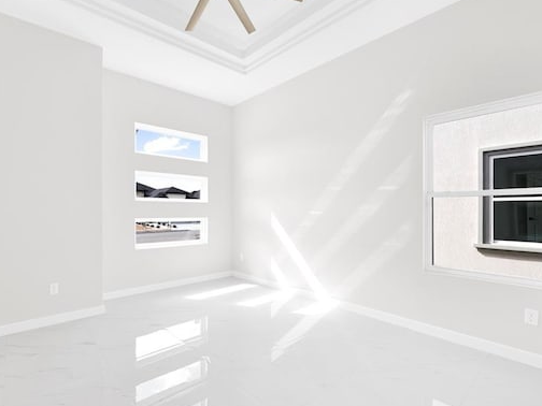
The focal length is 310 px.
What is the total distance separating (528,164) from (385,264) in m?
1.50

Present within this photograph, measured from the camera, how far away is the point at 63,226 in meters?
3.12

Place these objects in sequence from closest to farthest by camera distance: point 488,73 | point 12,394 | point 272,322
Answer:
1. point 12,394
2. point 488,73
3. point 272,322

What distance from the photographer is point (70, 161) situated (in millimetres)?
3177

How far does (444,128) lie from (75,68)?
3885 mm

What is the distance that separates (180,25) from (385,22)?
2130mm

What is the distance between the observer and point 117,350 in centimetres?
247

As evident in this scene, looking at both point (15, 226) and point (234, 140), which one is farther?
point (234, 140)

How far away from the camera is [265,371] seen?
7.43 ft

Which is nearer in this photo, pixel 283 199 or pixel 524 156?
pixel 524 156

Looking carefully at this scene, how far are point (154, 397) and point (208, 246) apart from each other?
325 cm

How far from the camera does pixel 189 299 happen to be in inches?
157

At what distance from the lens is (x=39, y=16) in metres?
2.85

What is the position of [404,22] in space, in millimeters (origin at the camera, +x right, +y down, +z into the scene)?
(1310, -1795, 3204)

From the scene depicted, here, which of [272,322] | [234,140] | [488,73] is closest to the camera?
[488,73]

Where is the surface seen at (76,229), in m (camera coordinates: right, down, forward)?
(-2.13, 0.29, 3.22)

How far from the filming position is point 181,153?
4.85 m

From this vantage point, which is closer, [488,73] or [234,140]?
[488,73]

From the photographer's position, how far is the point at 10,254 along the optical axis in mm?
2763

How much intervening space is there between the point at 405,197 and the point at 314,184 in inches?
47.6

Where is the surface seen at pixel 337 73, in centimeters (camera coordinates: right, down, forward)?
(79, -158, 386)

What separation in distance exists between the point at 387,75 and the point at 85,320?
4125 millimetres

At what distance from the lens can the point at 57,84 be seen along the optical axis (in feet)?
10.1
